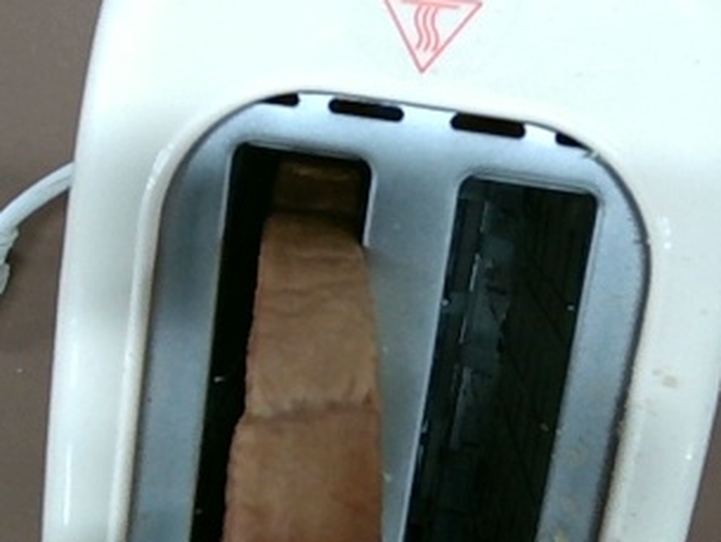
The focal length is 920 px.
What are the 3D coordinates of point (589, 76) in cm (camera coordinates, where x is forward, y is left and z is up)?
(15.6, -4.0, 3.3)

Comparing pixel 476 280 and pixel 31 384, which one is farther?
pixel 31 384

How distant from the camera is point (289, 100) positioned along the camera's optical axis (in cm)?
16.2

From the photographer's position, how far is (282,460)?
0.382ft

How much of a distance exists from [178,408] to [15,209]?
166 millimetres

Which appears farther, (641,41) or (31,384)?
(31,384)

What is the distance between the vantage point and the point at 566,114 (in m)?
0.158

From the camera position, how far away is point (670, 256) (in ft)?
0.535

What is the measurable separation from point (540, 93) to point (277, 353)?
0.213ft

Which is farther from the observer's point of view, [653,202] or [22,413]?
[22,413]

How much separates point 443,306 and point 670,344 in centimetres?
4.2

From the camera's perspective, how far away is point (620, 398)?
0.170 metres

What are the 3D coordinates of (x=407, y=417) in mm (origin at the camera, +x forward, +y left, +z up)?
(175, -9, -28)

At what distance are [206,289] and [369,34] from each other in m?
0.056

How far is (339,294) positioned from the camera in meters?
0.150

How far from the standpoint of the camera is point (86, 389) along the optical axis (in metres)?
0.174

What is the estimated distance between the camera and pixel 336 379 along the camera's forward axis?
0.130 meters
